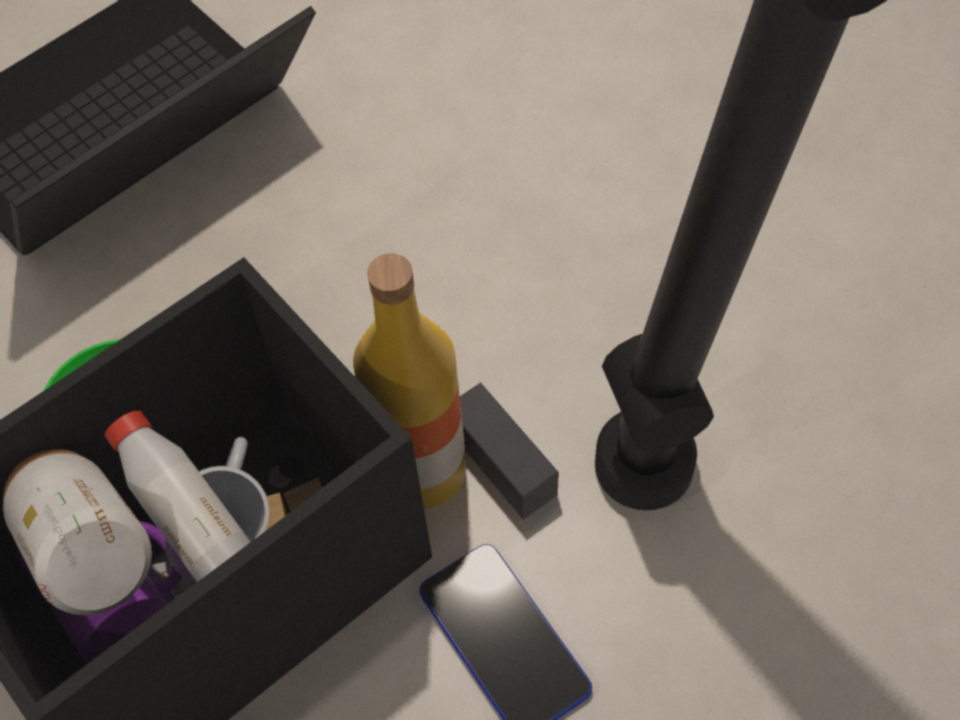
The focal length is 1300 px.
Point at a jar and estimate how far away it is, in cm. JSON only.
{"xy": [75, 532], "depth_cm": 82.8}
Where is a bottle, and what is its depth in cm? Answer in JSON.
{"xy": [175, 496], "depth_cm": 88.4}
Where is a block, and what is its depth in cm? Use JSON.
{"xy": [506, 453], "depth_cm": 107.0}
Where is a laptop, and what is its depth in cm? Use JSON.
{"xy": [112, 92], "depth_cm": 133.0}
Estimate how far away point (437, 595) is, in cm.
105.2
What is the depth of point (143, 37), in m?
1.367
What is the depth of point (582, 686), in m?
1.011
